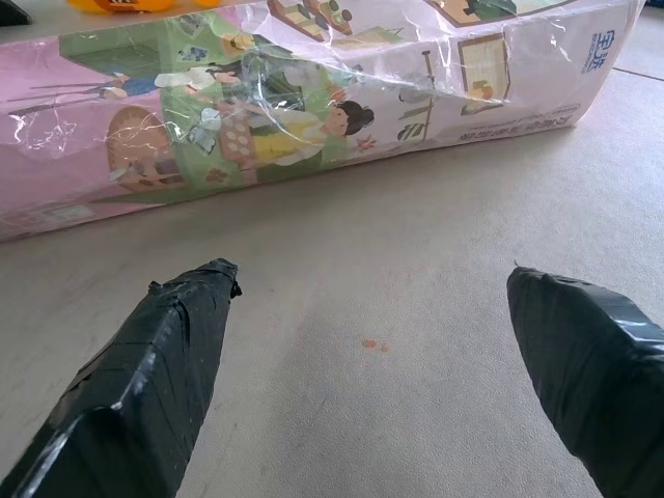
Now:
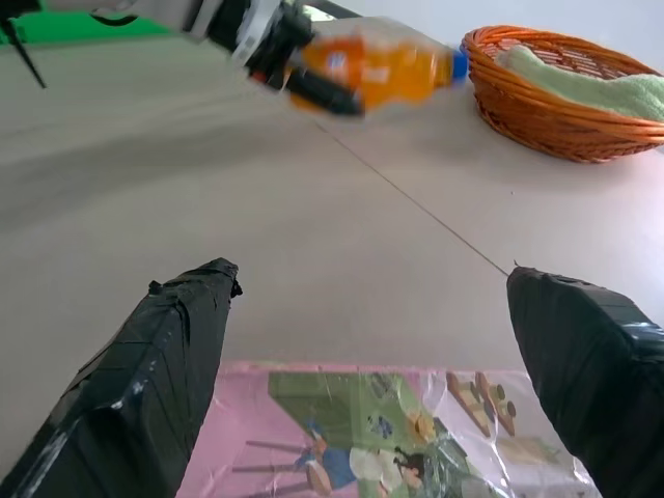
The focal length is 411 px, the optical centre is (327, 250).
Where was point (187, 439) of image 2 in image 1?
on the gripper
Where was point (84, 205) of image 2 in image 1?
out of view
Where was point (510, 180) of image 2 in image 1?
out of view
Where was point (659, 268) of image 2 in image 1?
out of view
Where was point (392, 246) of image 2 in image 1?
hidden
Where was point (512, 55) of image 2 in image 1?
out of view
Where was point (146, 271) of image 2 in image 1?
out of view
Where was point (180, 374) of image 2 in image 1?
on the gripper
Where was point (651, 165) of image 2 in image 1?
out of view
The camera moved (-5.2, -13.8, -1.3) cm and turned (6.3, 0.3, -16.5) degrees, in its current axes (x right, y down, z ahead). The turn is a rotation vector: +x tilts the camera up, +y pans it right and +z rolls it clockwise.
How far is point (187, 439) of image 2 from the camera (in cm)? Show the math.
Same point in image 1: it moves with the camera, so can't triangulate
Depth ≈ 7.3 cm
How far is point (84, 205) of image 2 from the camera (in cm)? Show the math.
Same point in image 1: out of view, so can't triangulate
Depth ≈ 31.2 cm
